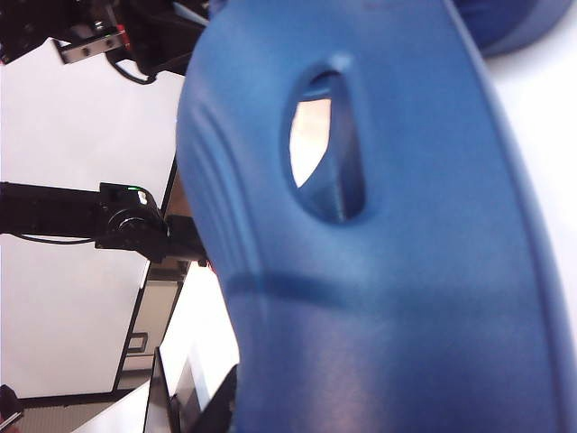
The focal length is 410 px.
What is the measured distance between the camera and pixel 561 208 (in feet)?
0.57

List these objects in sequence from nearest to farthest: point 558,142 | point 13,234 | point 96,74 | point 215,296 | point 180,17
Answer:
1. point 558,142
2. point 180,17
3. point 13,234
4. point 215,296
5. point 96,74

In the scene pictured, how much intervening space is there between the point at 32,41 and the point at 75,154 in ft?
2.31

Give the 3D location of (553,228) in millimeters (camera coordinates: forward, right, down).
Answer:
(176, 111, 6)

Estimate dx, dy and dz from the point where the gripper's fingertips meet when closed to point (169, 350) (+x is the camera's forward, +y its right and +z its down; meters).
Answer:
(0.604, -0.201, 0.193)

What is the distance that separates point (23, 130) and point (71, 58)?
772 mm

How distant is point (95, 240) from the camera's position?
473 mm

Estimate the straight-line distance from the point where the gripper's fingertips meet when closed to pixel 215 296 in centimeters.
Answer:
46.1

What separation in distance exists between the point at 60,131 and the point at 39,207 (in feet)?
2.06

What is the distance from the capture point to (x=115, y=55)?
1.100 ft

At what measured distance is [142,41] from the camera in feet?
1.08

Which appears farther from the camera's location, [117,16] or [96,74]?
[96,74]

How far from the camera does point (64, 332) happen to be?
3.801ft

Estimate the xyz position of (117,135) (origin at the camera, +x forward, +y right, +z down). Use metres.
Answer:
(1.034, -0.442, -0.199)

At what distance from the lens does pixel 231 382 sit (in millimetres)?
89

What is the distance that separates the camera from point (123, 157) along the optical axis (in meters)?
1.07

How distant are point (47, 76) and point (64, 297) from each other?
0.57 m

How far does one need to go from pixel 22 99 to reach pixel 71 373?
0.80 metres

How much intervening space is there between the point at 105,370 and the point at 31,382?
198mm

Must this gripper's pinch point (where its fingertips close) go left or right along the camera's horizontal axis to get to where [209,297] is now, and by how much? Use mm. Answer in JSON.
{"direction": "left", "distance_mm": 106}

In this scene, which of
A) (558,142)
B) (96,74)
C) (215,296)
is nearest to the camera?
(558,142)

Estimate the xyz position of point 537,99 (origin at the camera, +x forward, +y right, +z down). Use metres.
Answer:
(0.189, 0.112, -0.053)

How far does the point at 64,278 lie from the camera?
108.8 cm

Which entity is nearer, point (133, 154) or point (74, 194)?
point (74, 194)

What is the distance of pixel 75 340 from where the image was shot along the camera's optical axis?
1187 mm

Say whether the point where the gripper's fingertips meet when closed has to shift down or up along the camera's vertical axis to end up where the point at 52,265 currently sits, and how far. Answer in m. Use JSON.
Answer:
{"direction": "down", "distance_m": 0.093}

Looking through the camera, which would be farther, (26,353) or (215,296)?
(26,353)
